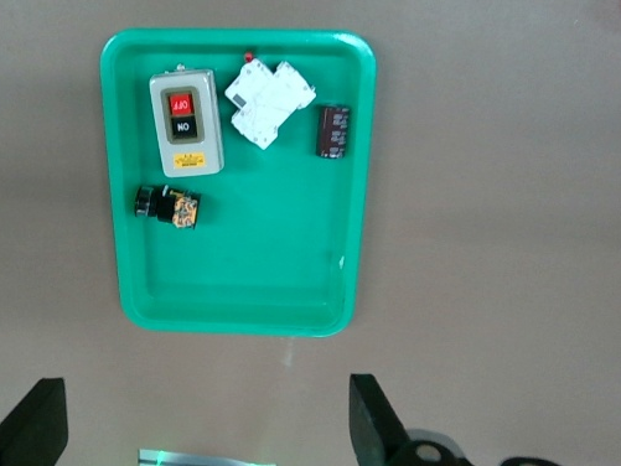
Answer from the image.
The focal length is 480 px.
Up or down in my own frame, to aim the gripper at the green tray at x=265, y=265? You'd move down.
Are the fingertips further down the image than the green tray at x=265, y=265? Yes.
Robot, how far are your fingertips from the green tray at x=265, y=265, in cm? It's 39.0 centimetres.
